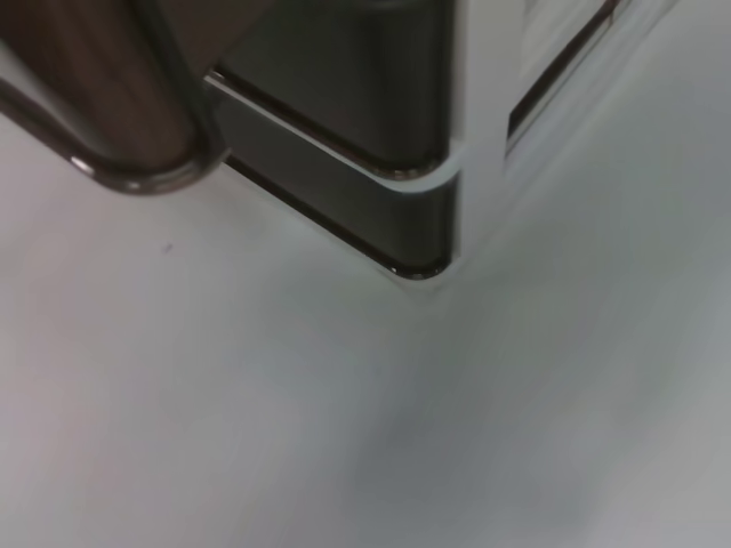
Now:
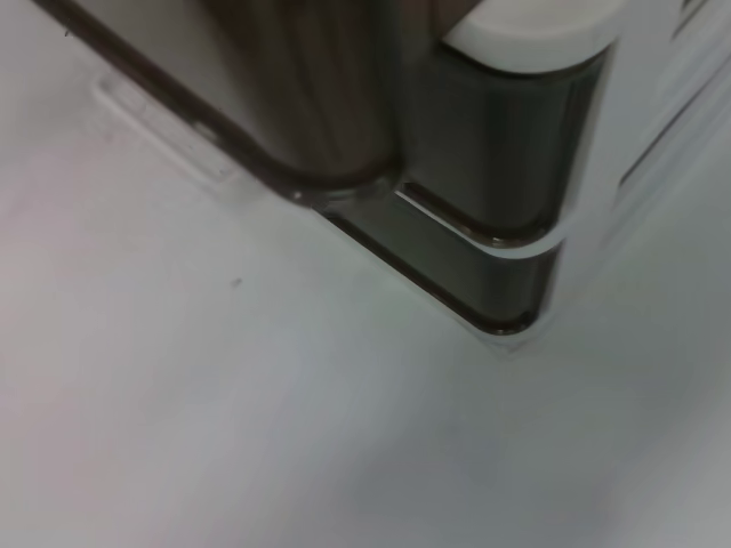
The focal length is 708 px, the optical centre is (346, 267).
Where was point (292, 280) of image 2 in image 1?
[216, 238]
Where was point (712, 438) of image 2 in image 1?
[615, 365]
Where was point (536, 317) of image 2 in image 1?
[449, 260]
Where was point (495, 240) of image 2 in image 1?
[393, 173]
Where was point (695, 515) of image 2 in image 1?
[602, 437]
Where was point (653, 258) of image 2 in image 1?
[557, 201]
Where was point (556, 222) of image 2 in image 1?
[448, 153]
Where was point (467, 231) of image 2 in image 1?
[368, 167]
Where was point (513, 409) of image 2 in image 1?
[431, 349]
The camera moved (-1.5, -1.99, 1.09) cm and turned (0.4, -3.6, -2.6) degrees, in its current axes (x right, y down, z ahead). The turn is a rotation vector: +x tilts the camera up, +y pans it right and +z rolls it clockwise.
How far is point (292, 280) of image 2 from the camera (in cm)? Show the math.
Same point in image 1: (216, 238)
Lens distortion: small
Without the rotation = (216, 238) rotated by (-0.4, 3.6, 2.6) degrees = (263, 238)
Parallax in y = 238 - 280 = -42 px
Pixels from centre = 238 - 267 = -29 px
Depth = (focal length * move down - pixels from centre * move ahead) / parallax = (708 * (-1.99) - (-29) * 1.09) / (-42) = (-1408.92 - (-31.61)) / (-42) = -1377.31 / (-42) = 32.8 cm
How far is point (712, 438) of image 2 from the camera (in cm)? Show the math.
Same point in image 1: (615, 365)
Lens distortion: small
Without the rotation = (615, 365) rotated by (-0.4, 3.6, 2.6) degrees = (662, 386)
Parallax in y = 386 - 438 = -52 px
Pixels from centre = 386 - 267 = 119 px
Depth = (focal length * move down - pixels from centre * move ahead) / parallax = (708 * (-1.99) - 119 * 1.09) / (-52) = (-1408.92 - 129.71) / (-52) = -1538.63 / (-52) = 29.6 cm
